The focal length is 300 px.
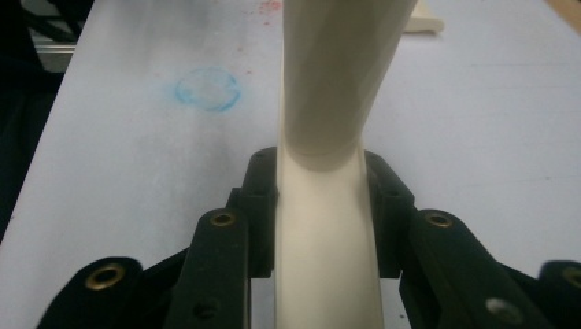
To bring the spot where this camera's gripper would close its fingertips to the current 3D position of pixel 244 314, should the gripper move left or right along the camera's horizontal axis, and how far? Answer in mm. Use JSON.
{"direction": "left", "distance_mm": 16}

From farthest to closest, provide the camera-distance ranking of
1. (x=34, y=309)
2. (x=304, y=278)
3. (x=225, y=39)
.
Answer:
(x=225, y=39) → (x=34, y=309) → (x=304, y=278)

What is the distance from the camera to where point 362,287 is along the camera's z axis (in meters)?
0.074

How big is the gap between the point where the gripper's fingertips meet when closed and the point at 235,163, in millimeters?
92

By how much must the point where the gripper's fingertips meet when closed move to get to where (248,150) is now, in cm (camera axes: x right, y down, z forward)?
(-3.6, -1.6, 8.7)

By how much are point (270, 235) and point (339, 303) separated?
0.024 metres

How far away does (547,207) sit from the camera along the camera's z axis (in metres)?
0.198

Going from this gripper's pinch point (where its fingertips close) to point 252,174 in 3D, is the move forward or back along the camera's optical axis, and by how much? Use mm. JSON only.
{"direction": "back", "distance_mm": 22}

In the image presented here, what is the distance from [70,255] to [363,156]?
157mm

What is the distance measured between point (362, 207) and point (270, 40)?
21.8cm

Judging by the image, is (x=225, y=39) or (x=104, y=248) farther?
(x=225, y=39)

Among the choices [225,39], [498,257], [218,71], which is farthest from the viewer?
[225,39]

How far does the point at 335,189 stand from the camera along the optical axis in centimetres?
8.9

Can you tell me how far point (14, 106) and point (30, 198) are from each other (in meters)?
0.148

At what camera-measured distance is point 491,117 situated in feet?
0.786

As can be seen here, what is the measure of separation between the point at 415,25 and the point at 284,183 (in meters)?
0.261

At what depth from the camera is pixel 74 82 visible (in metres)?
0.216

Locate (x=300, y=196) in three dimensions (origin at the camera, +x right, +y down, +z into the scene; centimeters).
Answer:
(0.3, 1.0, 8.8)

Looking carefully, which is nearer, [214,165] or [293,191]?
[293,191]

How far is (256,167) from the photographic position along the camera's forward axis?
0.095 m

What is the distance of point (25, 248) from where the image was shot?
0.503ft

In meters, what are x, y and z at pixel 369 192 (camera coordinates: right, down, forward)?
(0.024, 0.008, 0.089)

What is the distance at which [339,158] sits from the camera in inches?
3.70

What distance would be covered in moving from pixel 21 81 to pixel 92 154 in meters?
0.181

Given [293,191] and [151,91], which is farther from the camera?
[151,91]

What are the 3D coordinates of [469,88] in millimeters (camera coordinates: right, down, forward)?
(155, -66, 256)

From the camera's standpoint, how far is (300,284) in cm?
7.5
